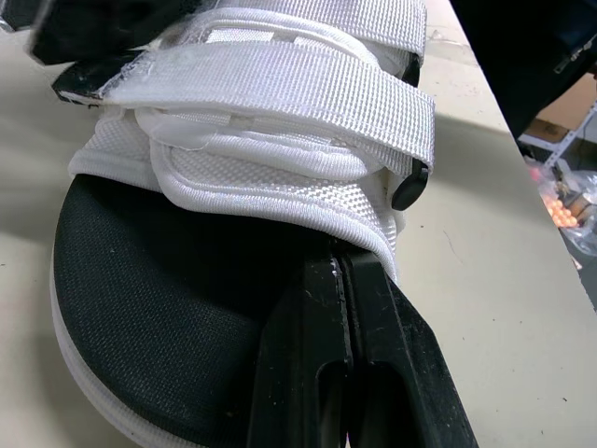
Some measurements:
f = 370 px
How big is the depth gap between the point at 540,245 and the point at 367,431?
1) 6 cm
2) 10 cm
2)
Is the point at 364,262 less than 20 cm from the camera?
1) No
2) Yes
2)
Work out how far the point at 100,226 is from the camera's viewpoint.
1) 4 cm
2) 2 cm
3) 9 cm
3)
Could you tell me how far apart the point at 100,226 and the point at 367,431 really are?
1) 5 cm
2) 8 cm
2)
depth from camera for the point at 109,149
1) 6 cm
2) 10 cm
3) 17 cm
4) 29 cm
2)
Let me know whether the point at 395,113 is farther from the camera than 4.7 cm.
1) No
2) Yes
2)
